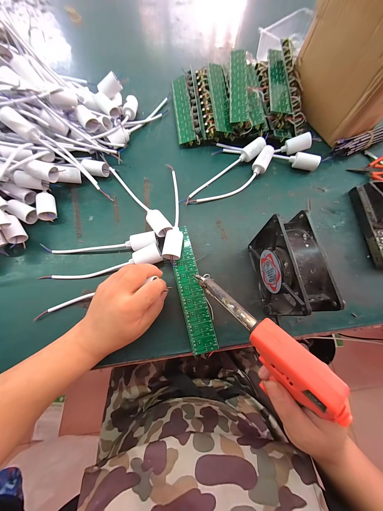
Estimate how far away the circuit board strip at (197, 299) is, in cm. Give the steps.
Edge pixels: (180, 228), (210, 352)
Real size ~ 20.5 cm
Size in pixels = sqrt((210 - 180)**2 + (352 - 228)**2) = 128 px
Focal length ~ 180 px
Depth = focal length * real size / size in pixels = 180 * 20.5 / 128 = 28.8 cm
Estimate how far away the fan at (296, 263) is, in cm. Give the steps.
Edge pixels: (278, 214), (305, 316)
Real size ~ 14.7 cm
Size in pixels = sqrt((305 - 278)**2 + (316 - 214)**2) = 106 px
Depth = focal length * real size / size in pixels = 180 * 14.7 / 106 = 25.0 cm
